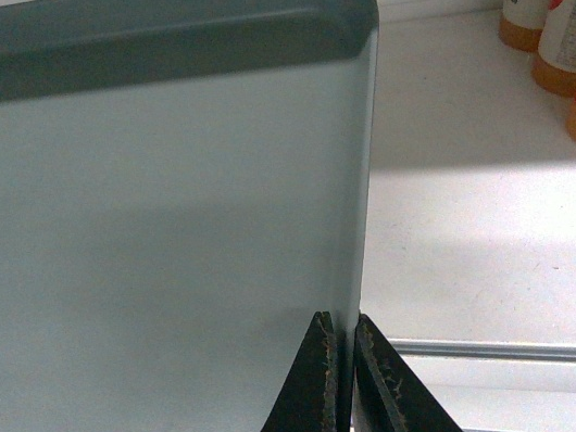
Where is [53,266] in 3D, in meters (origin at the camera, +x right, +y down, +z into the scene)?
(-0.072, 0.016, 0.135)

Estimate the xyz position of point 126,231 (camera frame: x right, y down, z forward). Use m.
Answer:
(-0.049, 0.005, 0.135)

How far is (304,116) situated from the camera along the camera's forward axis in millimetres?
143

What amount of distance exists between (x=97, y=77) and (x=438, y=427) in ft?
0.569

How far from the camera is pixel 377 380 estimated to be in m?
0.076

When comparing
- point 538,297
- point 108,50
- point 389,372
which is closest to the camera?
point 389,372

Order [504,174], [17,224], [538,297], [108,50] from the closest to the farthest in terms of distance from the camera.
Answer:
1. [17,224]
2. [108,50]
3. [538,297]
4. [504,174]

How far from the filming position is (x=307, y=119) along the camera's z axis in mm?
142

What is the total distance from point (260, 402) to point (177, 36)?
0.467 ft

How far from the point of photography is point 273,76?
15.4 cm

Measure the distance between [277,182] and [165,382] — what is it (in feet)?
0.207

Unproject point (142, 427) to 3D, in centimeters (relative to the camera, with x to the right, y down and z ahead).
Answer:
(-3.5, 5.2, 10.6)

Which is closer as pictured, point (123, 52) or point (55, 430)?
point (55, 430)

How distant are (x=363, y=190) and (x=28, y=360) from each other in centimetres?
10.3

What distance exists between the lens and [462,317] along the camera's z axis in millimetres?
243

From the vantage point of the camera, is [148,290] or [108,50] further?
[108,50]

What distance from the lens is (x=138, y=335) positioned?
117 millimetres

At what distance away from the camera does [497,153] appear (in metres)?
0.314

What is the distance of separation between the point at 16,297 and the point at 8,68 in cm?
11.9

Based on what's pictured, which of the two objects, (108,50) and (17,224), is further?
(108,50)

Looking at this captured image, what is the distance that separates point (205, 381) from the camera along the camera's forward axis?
0.107m

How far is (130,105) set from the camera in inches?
6.51
